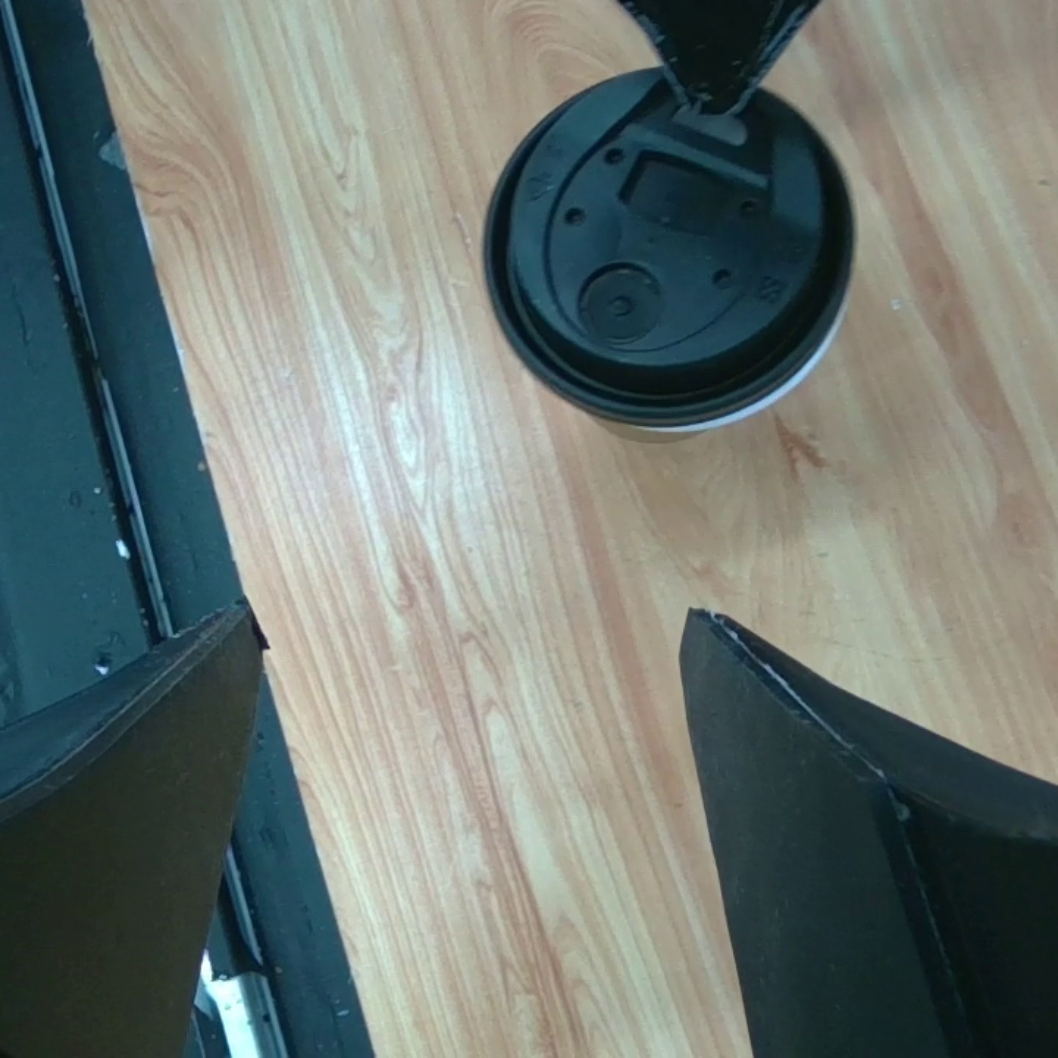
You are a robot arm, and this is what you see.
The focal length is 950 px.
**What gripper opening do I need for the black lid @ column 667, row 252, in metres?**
around 0.089 metres

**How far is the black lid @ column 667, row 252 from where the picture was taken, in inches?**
around 8.9 inches

